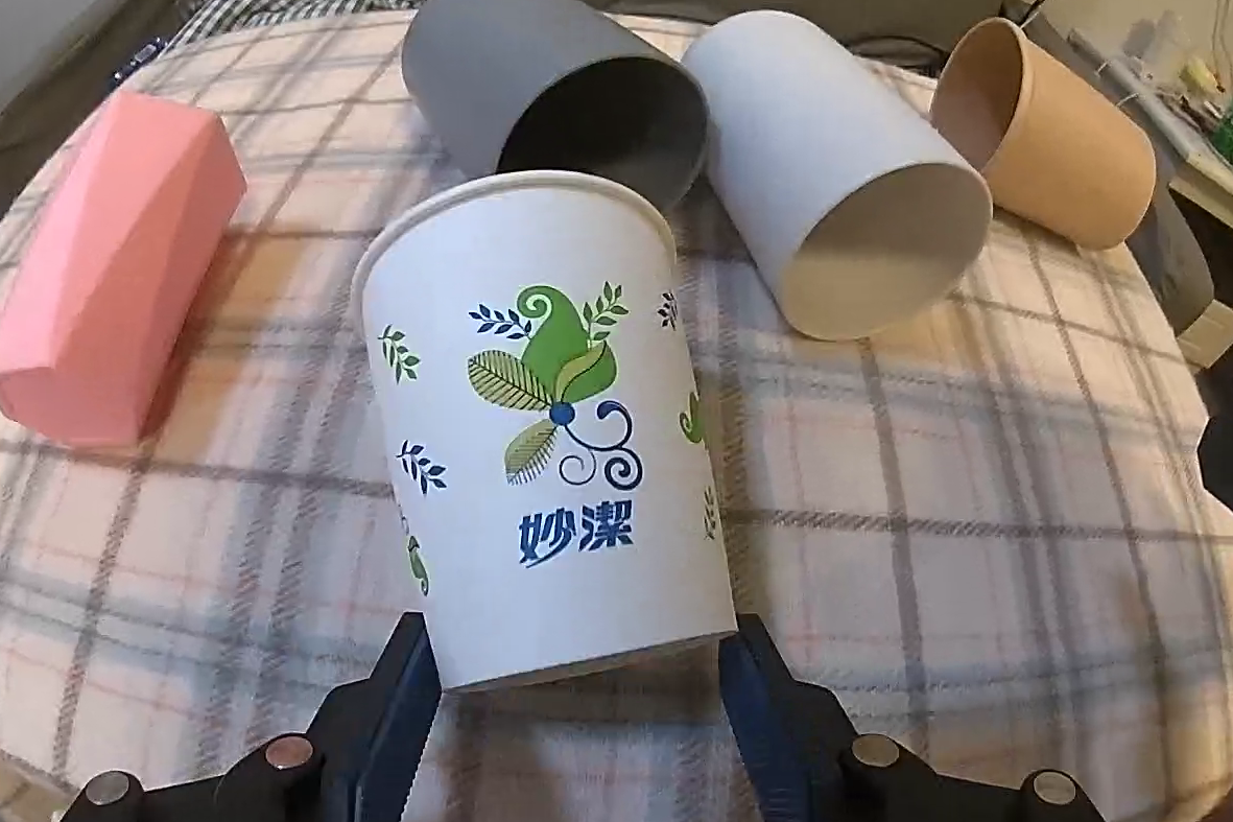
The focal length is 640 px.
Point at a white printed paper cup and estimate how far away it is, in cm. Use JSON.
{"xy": [518, 304], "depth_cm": 9.6}
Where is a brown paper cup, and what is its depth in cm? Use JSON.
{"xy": [1058, 158], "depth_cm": 17.5}
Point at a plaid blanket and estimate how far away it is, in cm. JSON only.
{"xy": [970, 521], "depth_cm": 15.3}
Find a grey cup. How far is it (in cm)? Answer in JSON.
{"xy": [518, 73], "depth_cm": 14.0}
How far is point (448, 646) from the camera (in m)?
0.098
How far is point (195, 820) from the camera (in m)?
0.065
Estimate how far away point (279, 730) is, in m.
0.120
